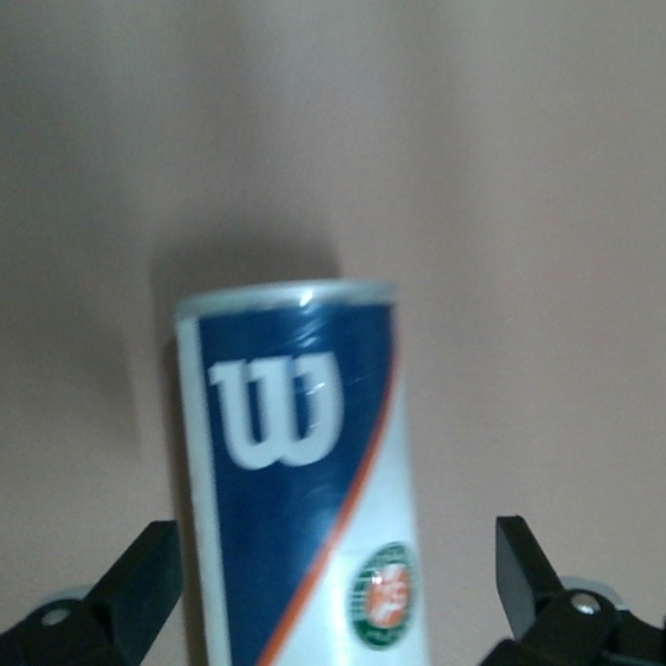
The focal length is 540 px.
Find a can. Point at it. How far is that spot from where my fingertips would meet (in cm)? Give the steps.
Where the fingertips would meet: at (339, 530), depth ≈ 16.4 cm
Can: at (293, 385), depth ≈ 15.9 cm
Forward = object depth - fingertip depth = 15.9 - 16.4 = -0.5 cm
Right of the fingertips ≈ -1.3 cm
Down from the fingertips ≈ -4.5 cm
Straight-line distance = sqrt(forward^2 + right^2 + down^2) = sqrt((-0.5)^2 + (-1.3)^2 + (-4.5)^2) = 4.7 cm
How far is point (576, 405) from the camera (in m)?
0.270
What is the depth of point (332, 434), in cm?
16.1
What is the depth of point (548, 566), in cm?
12.2
